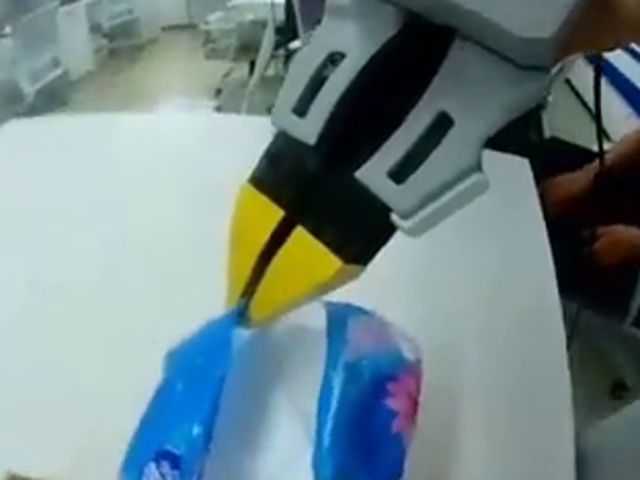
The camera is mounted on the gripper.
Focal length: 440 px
> distance camera point x=460, y=446
Round it. Tell me briefly.
Looks like 12 in.
> I want to know how far point x=111, y=255 is from the camera. Round it. Tell me briefly.
About 19 in from the camera.
> What's the depth of point x=173, y=13 in this frame? Round it. Tell me briefly.
164 in.
> Which one is farther, camera-wise: point x=474, y=312 or point x=187, y=431? Tell me briefly.
Point x=474, y=312, I'd say.
> Estimate the distance from the camera to point x=337, y=25. Round it. Answer in a sentence.
That's 6 in.
> What's the distance to point x=460, y=5 from the camera position? Round it. Answer in a sentence.
That's 4 in.
> Can you measure point x=111, y=255 to point x=187, y=431? Round it. Tell me briefly.
16 in or so.
